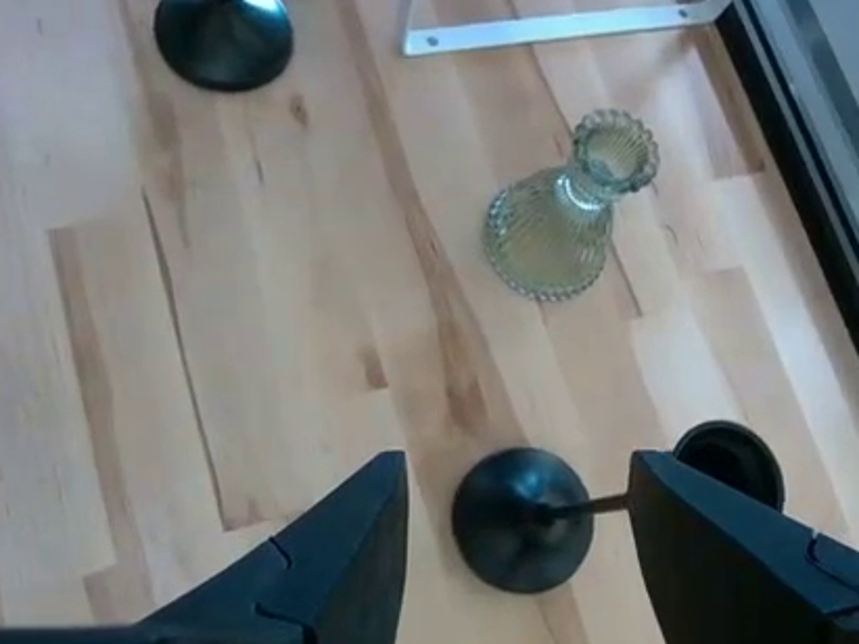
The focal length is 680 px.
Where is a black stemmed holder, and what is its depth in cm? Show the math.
Position in the image: (224, 38)
Endpoints: (157, 46), (291, 46)
Size in pixels = 291 - 157 = 134 px
Physical size ≈ 6.6 cm
Distance from the camera = focal length × physical size / size in pixels = 680 × 6.6 / 134 = 33.5 cm
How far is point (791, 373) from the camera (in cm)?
38.4
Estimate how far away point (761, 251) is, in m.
0.400
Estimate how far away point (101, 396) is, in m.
0.298
